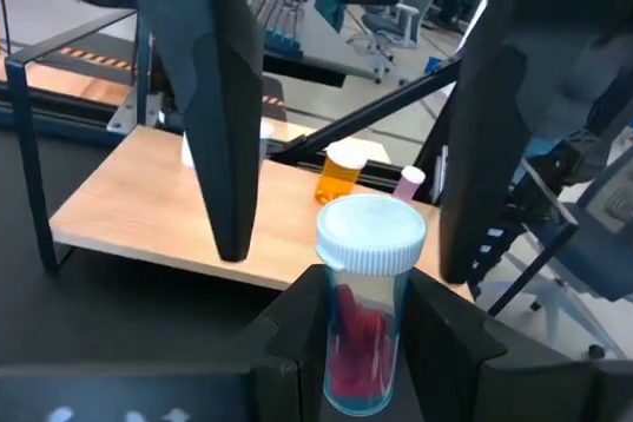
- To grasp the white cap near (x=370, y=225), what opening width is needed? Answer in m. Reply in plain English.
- The real-world width of the white cap near (x=370, y=225) is close to 0.024 m.
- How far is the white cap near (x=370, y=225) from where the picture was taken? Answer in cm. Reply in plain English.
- The camera sees the white cap near (x=370, y=225) at a depth of 8.8 cm.
